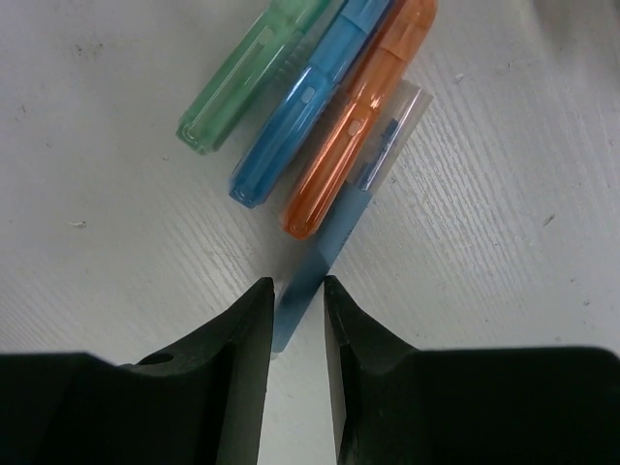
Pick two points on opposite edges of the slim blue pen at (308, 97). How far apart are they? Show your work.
True size ≈ 1.1 cm
Edge pixels: (293, 87), (323, 107)
Apparent size = √((323 − 293)² + (107 − 87)²) = 36 px
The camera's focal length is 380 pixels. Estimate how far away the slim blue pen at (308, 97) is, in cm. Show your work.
Distance from the camera = focal length × true size ÷ apparent size = 380 × 1.1 ÷ 36 = 11.6 cm
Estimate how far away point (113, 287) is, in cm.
15.8
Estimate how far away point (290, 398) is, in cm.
17.8
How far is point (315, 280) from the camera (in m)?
0.148
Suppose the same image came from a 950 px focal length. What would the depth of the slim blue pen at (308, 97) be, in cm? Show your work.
Distance from the camera = focal length × true size ÷ apparent size = 950 × 1.1 ÷ 36 = 29.0 cm
